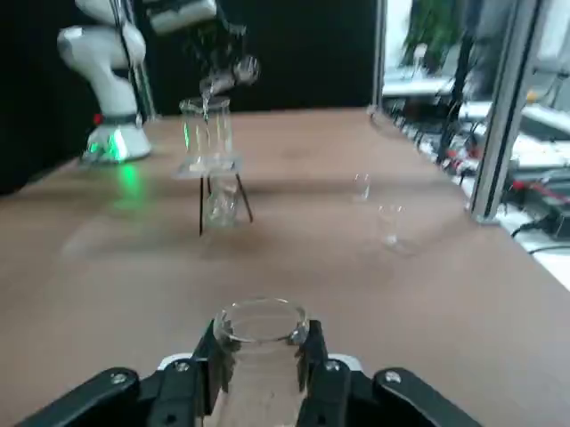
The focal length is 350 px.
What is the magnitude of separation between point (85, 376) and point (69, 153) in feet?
3.315

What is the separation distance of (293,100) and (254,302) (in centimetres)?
171.1

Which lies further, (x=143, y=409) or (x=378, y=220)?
(x=378, y=220)

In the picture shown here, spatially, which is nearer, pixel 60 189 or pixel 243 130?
pixel 60 189

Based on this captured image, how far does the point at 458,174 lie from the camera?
0.916m

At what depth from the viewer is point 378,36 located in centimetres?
157.7

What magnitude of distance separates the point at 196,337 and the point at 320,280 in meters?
0.205

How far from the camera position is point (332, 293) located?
518mm

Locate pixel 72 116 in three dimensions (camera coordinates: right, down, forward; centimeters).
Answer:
(-74.1, -34.4, 118.7)

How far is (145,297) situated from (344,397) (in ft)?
1.651

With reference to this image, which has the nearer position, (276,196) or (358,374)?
(358,374)

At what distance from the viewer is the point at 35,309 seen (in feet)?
1.692

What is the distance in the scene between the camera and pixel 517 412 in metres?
0.344

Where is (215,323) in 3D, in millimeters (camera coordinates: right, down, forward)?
(-29, 45, 141)

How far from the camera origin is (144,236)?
0.700m

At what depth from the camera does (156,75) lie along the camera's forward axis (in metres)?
1.712

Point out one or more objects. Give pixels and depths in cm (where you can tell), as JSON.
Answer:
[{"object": "tripod stand", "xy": [244, 198]}, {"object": "conical flask", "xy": [259, 391], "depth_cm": 12.9}, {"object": "glass beaker", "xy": [206, 141]}]

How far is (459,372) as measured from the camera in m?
0.388
